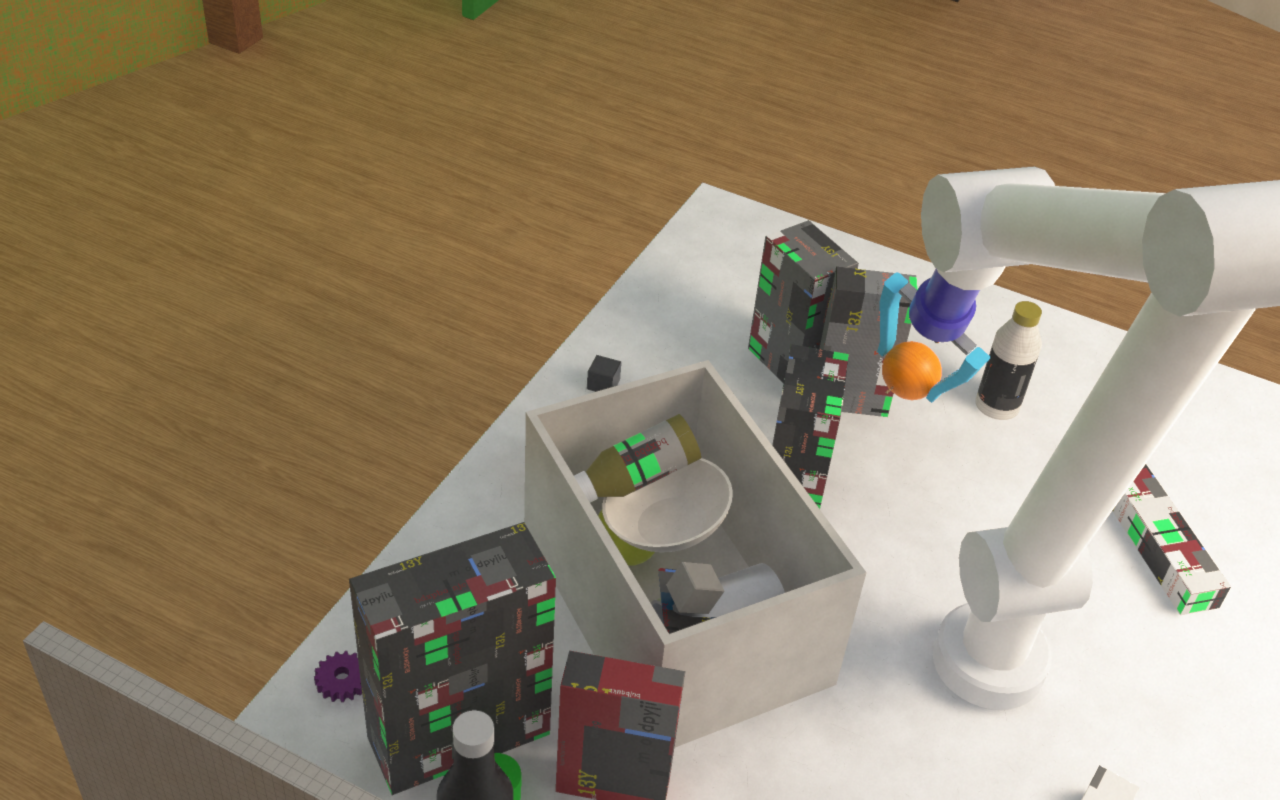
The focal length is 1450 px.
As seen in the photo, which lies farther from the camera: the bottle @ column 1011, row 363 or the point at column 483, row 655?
bottle @ column 1011, row 363

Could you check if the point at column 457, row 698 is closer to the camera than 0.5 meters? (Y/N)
N

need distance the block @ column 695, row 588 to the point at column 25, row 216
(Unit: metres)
2.26

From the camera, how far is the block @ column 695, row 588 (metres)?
1.29

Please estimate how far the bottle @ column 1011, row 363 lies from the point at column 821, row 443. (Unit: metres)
0.30

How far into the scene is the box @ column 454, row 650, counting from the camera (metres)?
1.18

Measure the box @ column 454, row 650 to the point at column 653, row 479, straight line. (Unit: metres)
0.30

